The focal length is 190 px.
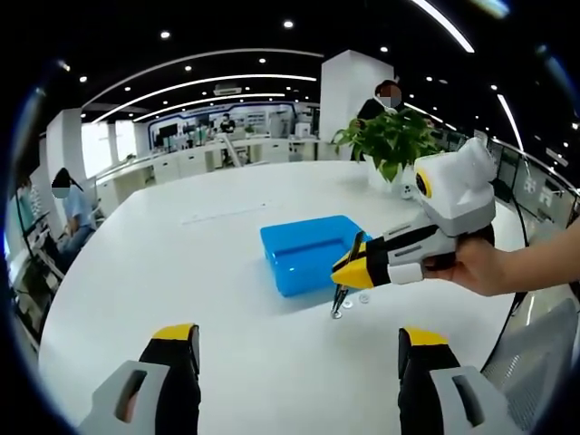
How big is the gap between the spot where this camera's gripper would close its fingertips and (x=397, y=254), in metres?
0.104

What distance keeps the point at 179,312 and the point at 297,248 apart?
9.17 inches

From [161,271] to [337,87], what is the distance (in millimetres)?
3320

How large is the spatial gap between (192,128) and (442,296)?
5687 millimetres

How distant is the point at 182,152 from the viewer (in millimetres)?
2015

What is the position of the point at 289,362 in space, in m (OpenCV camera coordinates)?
(-0.011, 0.145, 0.180)

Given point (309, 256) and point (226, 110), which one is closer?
point (309, 256)

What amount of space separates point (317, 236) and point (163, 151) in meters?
5.494

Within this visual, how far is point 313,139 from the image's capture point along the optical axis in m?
2.752

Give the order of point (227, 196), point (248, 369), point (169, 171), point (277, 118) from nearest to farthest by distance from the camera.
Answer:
1. point (248, 369)
2. point (227, 196)
3. point (169, 171)
4. point (277, 118)

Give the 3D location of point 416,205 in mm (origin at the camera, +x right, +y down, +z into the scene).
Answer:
(412, -99, 578)

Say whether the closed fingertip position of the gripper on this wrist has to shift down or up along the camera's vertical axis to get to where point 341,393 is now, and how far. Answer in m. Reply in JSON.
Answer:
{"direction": "down", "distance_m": 0.109}

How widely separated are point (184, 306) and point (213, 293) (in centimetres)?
5.2

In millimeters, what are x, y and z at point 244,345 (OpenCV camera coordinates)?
(-66, 135, 195)

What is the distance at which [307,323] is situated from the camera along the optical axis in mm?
226

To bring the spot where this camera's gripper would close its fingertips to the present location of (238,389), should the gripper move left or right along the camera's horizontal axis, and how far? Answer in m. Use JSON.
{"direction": "left", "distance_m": 0.068}

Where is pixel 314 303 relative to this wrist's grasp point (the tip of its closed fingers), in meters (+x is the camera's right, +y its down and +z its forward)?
(0.017, 0.039, 0.140)

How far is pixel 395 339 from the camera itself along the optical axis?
0.196m

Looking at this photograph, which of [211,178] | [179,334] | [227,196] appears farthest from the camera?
[211,178]

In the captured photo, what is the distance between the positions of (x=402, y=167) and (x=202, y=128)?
525.5 cm

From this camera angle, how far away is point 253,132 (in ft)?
14.771

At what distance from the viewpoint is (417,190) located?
1.944 feet

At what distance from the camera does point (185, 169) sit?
2.123m

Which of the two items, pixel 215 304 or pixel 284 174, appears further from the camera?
pixel 284 174

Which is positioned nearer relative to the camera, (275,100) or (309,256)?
(309,256)

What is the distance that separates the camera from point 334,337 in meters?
0.208

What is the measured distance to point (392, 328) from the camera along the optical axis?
211mm
